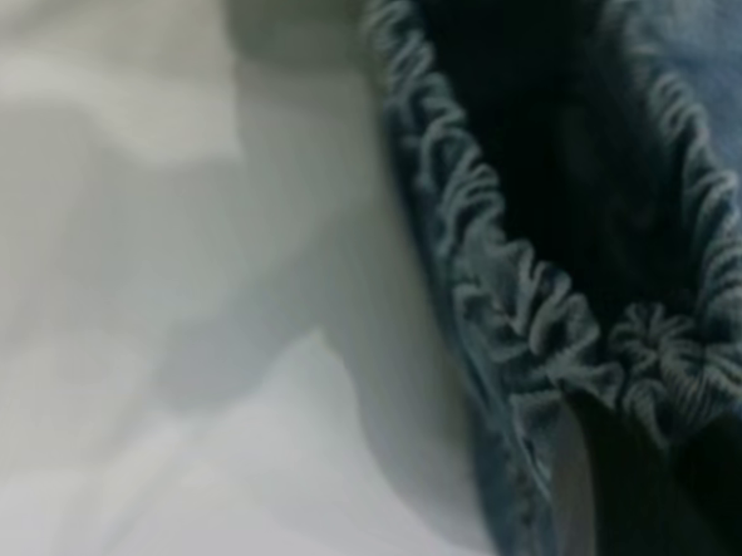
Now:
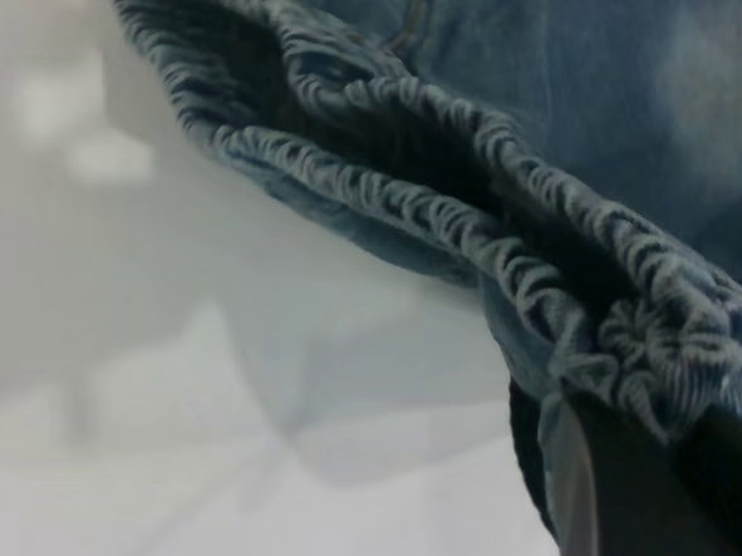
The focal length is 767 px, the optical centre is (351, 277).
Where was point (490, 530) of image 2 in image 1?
hidden
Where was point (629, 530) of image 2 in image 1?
on the gripper
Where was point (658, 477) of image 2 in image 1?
on the gripper
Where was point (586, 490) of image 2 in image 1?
on the gripper
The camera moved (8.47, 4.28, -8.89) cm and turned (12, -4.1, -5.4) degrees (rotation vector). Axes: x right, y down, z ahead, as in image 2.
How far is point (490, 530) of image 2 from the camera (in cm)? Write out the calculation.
Same point in image 1: hidden, so can't triangulate
Depth ≈ 36.8 cm
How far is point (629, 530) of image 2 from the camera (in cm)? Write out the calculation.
Same point in image 1: it moves with the camera, so can't triangulate
Depth ≈ 8.7 cm
